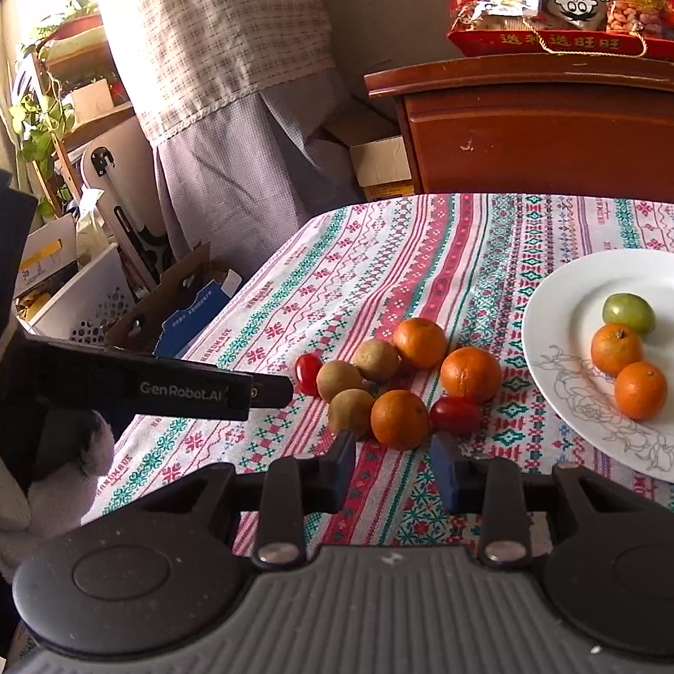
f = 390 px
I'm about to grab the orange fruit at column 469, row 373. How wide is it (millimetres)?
34mm
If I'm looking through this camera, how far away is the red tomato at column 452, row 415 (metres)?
0.194m
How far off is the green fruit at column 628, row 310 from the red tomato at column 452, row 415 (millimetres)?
124mm
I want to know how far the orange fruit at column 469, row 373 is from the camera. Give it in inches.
7.9in
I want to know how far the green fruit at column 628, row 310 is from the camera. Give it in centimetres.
19.8cm
